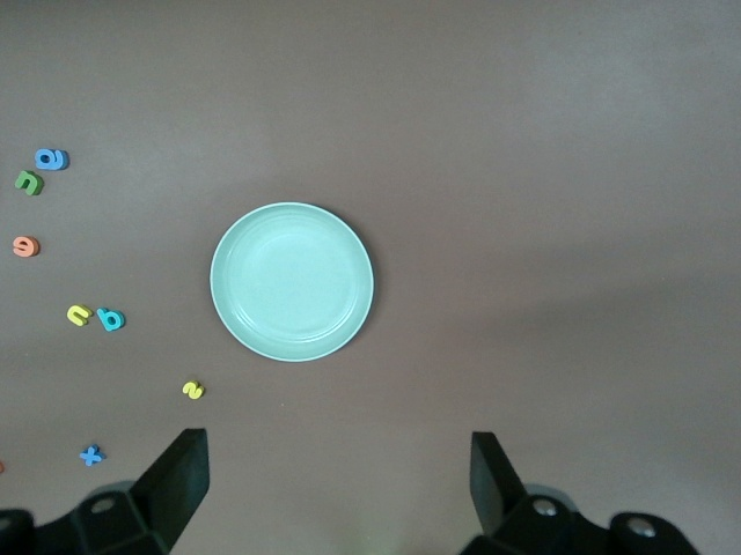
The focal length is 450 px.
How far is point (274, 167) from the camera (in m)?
0.540
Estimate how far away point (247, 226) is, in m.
0.541
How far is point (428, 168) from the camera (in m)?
0.540
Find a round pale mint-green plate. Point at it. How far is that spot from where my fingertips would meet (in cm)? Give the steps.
Where the fingertips would meet: pixel (343, 442), depth ≈ 16.4 cm
Round pale mint-green plate: pixel (292, 272), depth ≈ 56.2 cm
Forward = object depth - fingertip depth = 56.2 - 16.4 = 39.8 cm
Right of the fingertips ≈ -9.1 cm
Down from the fingertips ≈ -6.9 cm
Total distance = √(forward² + right² + down²) = √(39.8² + (-9.1)² + (-6.9)²) = 41.4 cm
